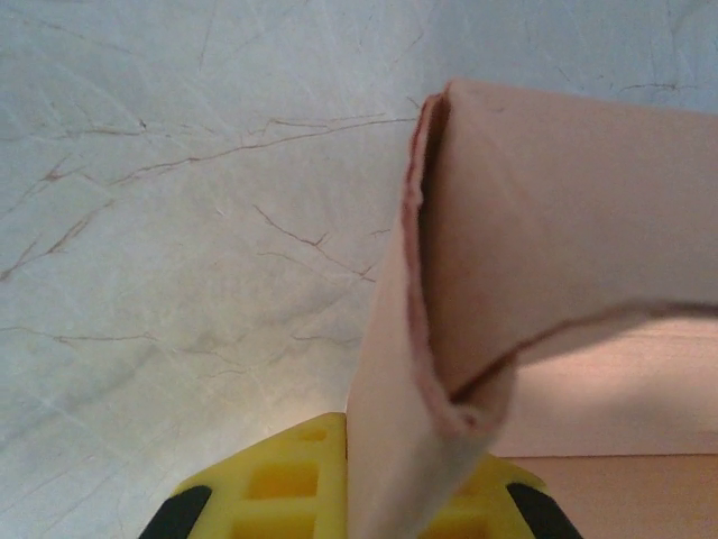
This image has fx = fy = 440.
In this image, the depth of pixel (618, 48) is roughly 4.9 in.
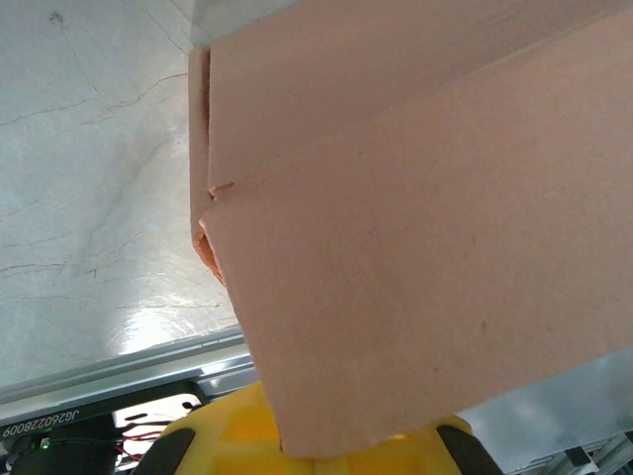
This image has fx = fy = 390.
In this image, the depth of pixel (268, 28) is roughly 4.9 in.
